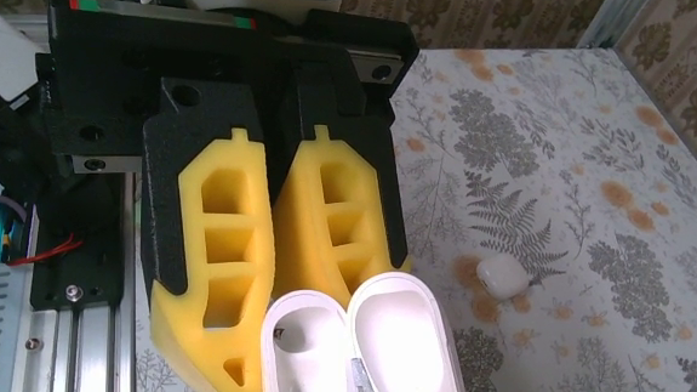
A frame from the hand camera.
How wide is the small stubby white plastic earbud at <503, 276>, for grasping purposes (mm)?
45
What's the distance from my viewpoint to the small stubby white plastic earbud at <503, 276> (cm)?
46.1
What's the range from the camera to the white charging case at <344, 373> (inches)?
4.1
